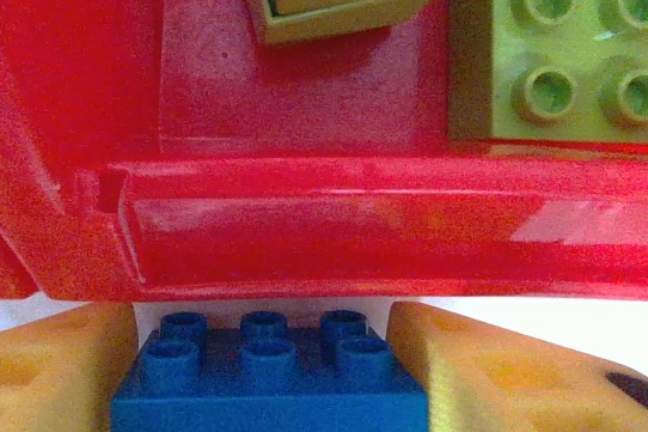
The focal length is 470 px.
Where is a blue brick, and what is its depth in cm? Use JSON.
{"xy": [263, 378], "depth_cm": 7.3}
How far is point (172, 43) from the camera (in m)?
0.101
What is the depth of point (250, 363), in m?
0.074
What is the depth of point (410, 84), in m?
0.101
